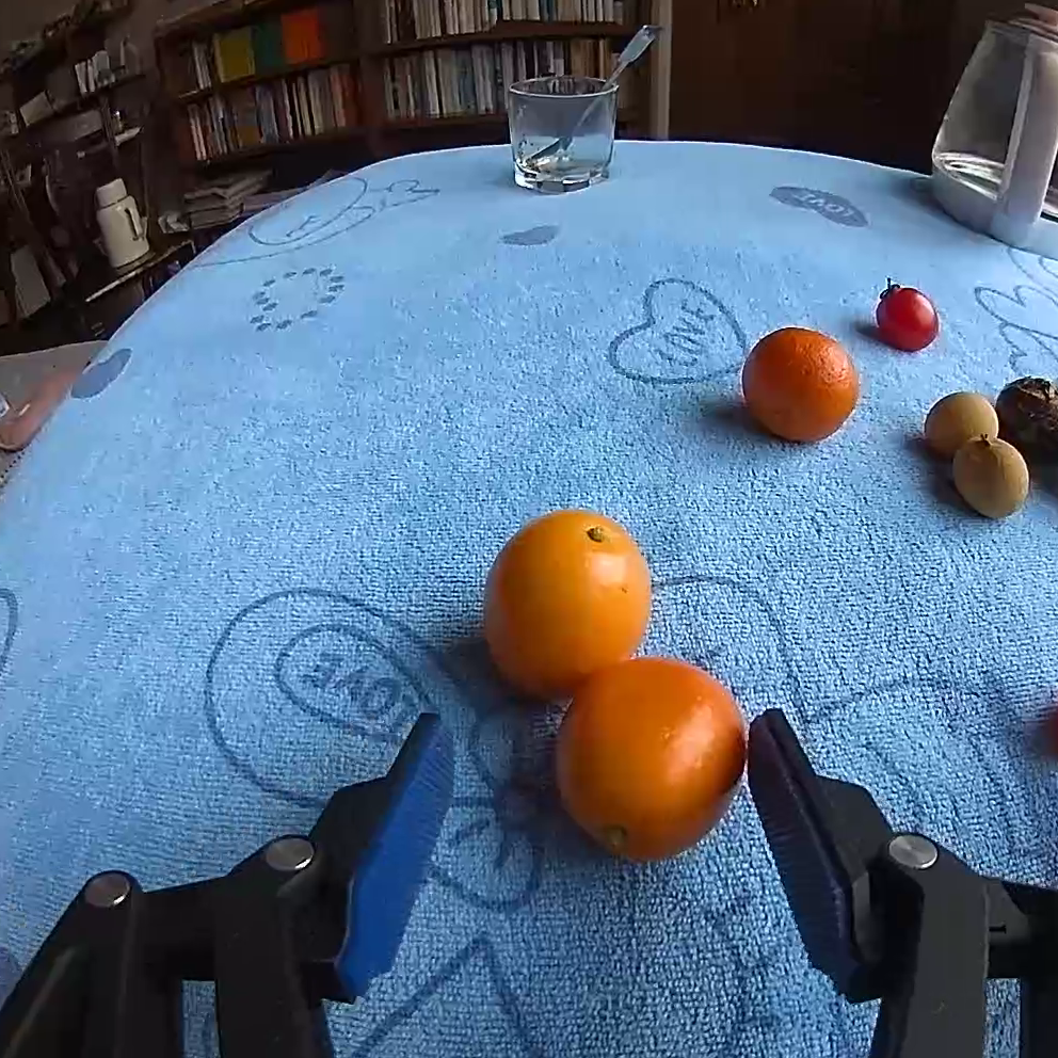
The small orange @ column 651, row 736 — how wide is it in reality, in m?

0.034 m.

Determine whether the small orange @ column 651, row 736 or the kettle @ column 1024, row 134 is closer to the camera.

The small orange.

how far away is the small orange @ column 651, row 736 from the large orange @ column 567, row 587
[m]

0.033 m.

